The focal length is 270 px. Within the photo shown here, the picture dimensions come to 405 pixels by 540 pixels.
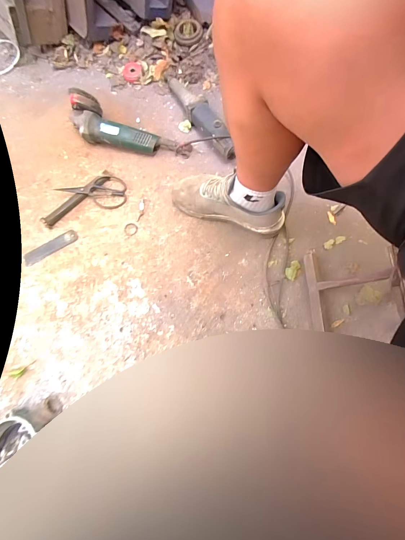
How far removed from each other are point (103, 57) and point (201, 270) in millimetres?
844

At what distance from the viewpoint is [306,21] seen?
0.206 metres

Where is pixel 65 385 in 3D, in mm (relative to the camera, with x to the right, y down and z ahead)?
(-334, 282, 661)

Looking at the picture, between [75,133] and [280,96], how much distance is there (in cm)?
79.1

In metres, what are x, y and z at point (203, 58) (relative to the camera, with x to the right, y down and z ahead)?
(0.003, -0.721, 0.925)

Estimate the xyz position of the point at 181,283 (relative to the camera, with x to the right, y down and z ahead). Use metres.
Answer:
(-0.055, 0.035, 0.716)

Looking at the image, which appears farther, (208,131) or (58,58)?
(58,58)

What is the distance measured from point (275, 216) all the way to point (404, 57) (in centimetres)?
46.5

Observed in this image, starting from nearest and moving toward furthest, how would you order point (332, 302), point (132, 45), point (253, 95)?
point (253, 95) → point (332, 302) → point (132, 45)

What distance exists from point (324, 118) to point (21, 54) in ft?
3.911

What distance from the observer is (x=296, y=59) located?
0.230 meters

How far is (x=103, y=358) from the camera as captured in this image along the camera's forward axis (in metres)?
0.671

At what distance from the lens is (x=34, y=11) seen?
849 millimetres

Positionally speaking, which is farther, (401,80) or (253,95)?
(253,95)

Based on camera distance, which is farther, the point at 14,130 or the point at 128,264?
the point at 14,130

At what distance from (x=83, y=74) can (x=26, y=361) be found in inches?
36.62

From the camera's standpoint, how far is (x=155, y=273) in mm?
722

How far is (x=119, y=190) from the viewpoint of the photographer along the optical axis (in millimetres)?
785

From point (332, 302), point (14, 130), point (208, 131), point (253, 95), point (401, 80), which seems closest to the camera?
point (401, 80)

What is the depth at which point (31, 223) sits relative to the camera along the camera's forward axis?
769mm

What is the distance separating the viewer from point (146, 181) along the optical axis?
79.8 cm

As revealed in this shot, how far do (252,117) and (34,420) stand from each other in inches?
28.03

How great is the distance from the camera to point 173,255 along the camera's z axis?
2.412 ft
